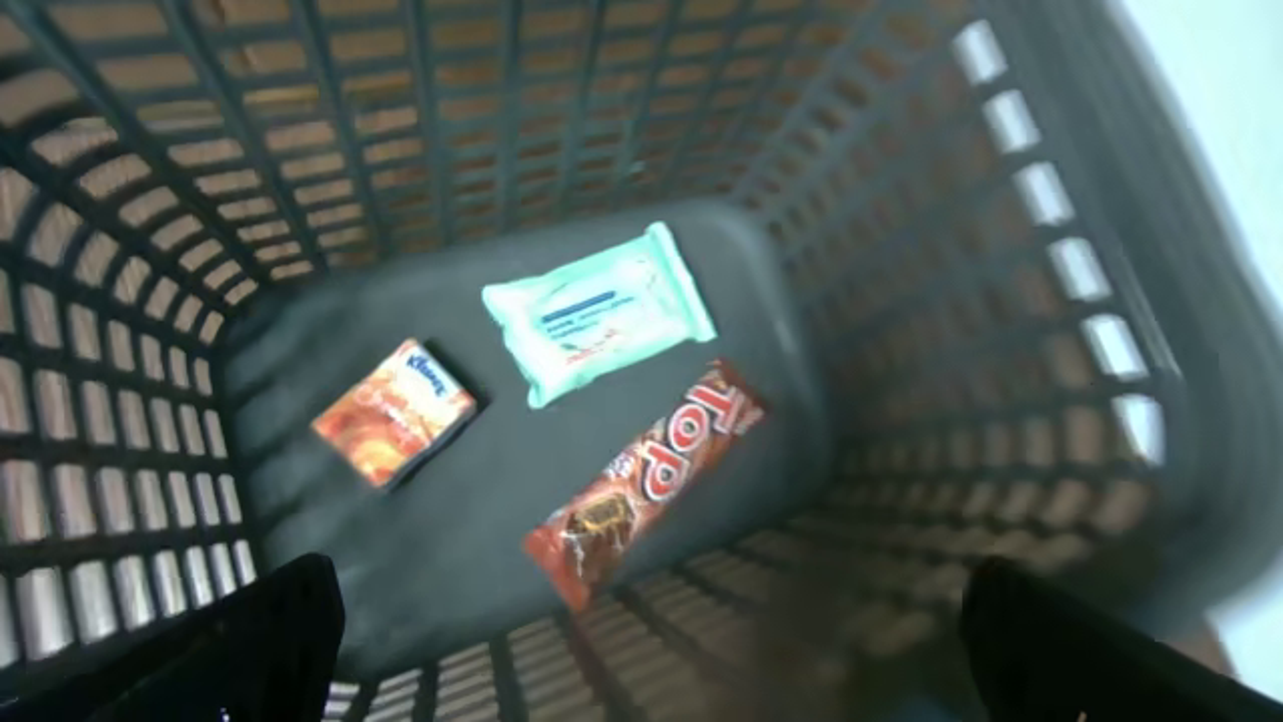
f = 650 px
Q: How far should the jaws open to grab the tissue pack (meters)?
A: approximately 0.070 m
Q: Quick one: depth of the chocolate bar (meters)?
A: approximately 0.396 m
